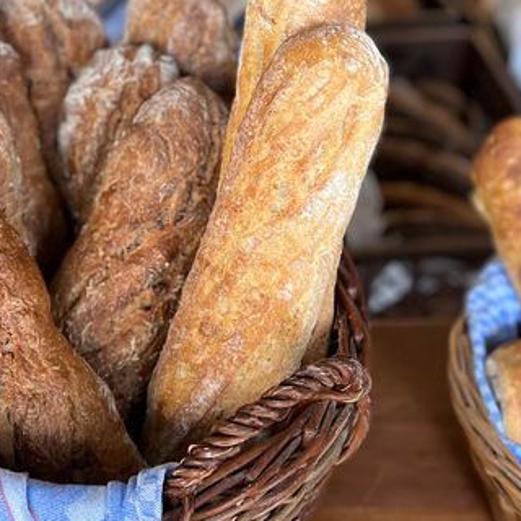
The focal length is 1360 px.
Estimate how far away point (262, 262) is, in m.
0.899
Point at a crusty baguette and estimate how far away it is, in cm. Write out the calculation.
Position in the image: (271, 233)
Edge pixels: (166, 458), (352, 28)
Size in the image = √((352 − 166)² + (458 − 28)²) = 469 px
True size ≈ 31.0 cm
Distance = focal length × true size / size in the image = 1360 × 31.0 / 469 = 89.9 cm
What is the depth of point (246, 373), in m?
0.929
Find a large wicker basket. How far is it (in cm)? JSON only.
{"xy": [201, 495], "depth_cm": 83.7}
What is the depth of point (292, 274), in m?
0.904
